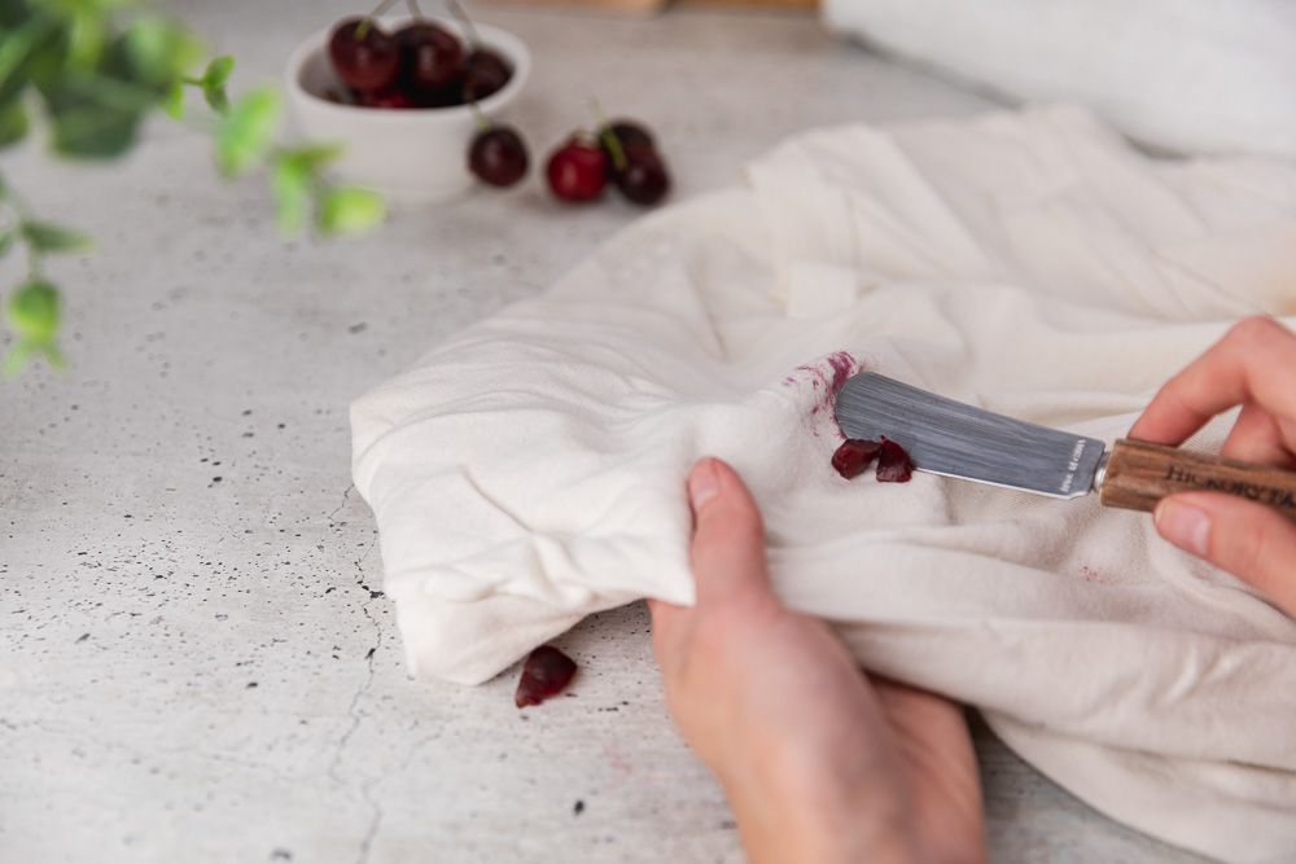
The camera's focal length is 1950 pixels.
[request] Between the spot at (x=429, y=213) and the stainless steel blade at (x=968, y=439), what's closest to the camera? Answer in JSON.
[reply] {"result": "stainless steel blade at (x=968, y=439)"}
[request] If I'm looking through this camera, how far away is the white ceramic bowl at (x=402, y=132)? Report lengths in cm. Answer in JSON.
[reply] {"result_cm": 88.9}
[request] Need depth of the spot at (x=153, y=385) from the camera. Report lengths in cm. Answer in JSON.
[reply] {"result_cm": 81.1}
[request] For this image, determine the depth of the spot at (x=769, y=723). Report lengths in cm. Answer in JSON.
[reply] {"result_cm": 58.2}
